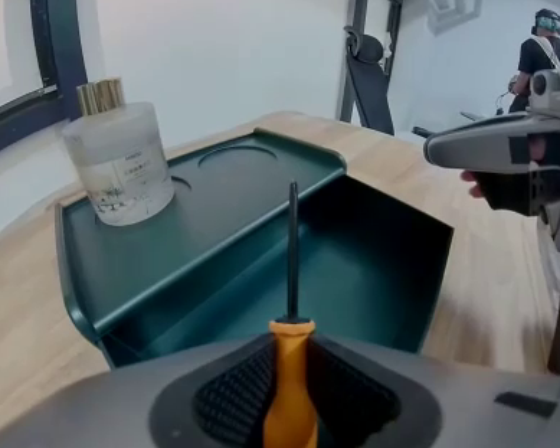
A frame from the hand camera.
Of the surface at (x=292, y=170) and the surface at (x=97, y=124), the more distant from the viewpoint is the surface at (x=292, y=170).
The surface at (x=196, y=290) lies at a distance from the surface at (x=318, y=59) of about one hundred forty-nine centimetres.
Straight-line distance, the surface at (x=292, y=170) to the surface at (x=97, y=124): sixteen centimetres.
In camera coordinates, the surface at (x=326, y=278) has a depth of eighteen centimetres.
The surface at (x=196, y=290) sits fourteen centimetres from the camera.
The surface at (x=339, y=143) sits forty-seven centimetres from the camera.
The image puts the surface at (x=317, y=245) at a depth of twenty-one centimetres.
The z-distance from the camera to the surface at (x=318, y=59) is one hundred fifteen centimetres.
